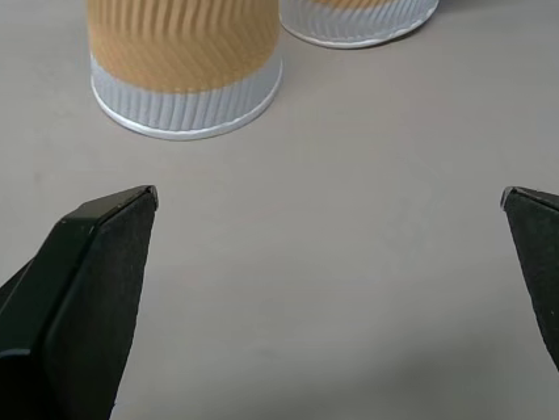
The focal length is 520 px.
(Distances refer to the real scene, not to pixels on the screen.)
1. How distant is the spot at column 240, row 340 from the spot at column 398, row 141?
9.6 cm
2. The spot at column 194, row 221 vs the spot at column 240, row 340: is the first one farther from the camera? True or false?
True
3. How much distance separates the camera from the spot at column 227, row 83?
18.0 cm
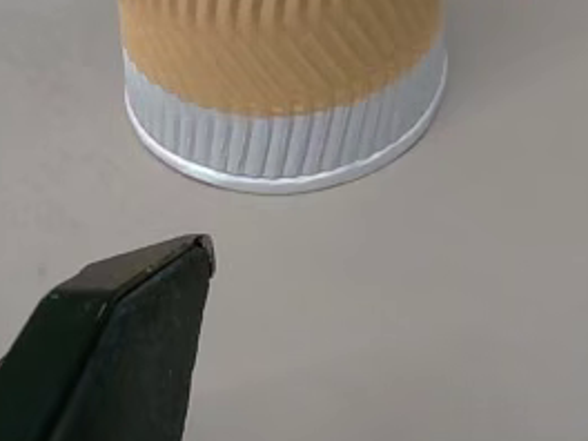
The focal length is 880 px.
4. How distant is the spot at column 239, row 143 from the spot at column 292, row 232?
2.1 cm
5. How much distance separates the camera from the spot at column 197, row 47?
17.1 cm
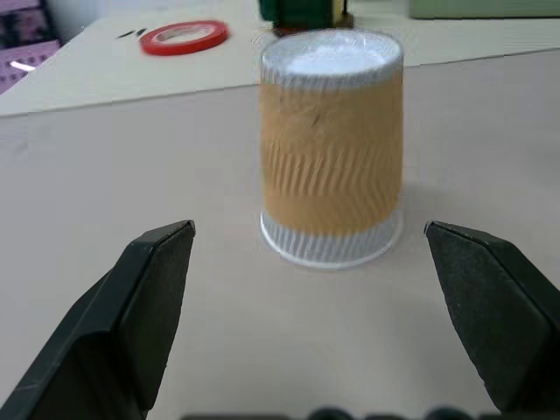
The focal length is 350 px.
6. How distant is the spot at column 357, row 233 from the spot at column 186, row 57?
37.1 cm
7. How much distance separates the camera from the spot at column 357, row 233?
16.2 cm
